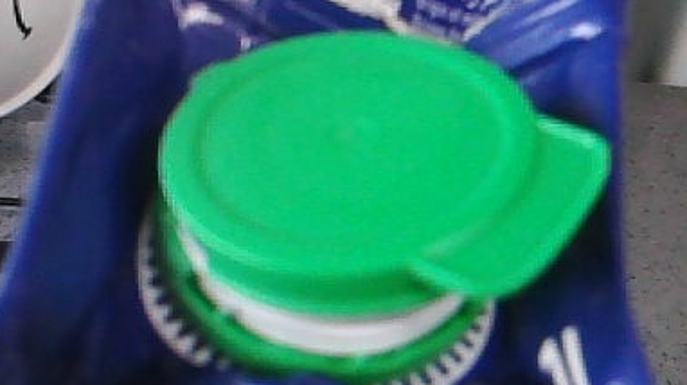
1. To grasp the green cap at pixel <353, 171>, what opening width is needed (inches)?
1.3
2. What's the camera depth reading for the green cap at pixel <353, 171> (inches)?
2.6
